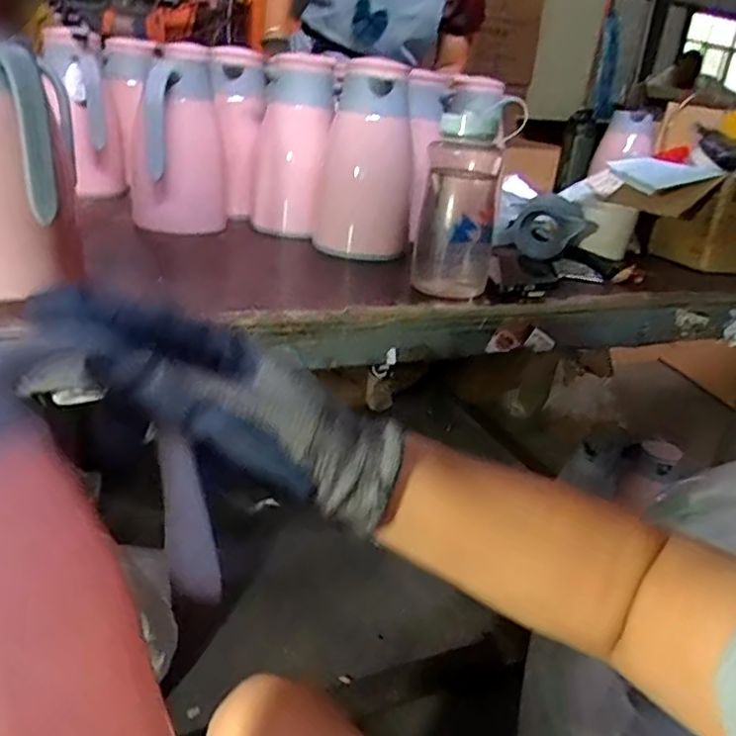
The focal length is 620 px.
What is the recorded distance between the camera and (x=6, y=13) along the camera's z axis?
1.381 m

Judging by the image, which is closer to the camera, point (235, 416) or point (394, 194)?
point (235, 416)

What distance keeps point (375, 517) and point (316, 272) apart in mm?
619

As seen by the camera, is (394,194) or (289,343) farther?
(394,194)

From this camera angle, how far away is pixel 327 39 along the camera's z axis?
146.4 centimetres

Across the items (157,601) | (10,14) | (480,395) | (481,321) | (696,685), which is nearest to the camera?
(696,685)

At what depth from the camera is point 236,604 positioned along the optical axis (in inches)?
44.98

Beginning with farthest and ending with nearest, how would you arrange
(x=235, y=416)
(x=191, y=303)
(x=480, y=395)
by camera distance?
(x=480, y=395)
(x=191, y=303)
(x=235, y=416)

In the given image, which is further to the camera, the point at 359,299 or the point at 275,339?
the point at 359,299

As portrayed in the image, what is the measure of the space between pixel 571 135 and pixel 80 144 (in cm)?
96.8

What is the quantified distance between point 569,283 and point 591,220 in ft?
0.537

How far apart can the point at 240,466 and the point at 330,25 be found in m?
1.441

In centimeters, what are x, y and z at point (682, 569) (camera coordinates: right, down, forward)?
(17.1, 11.0, 34.1)

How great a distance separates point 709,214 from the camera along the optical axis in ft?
3.108

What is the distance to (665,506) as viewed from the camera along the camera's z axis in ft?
2.594

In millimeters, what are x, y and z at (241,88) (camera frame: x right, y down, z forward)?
(-196, -435, 971)

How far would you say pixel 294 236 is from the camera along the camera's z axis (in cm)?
94.3

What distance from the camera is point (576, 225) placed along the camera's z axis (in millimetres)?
912

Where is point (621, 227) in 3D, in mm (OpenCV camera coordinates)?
(398, -221, 980)

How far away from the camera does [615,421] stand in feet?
6.428

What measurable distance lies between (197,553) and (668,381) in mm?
2166

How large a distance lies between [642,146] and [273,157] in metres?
0.822

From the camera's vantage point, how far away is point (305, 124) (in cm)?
87.4
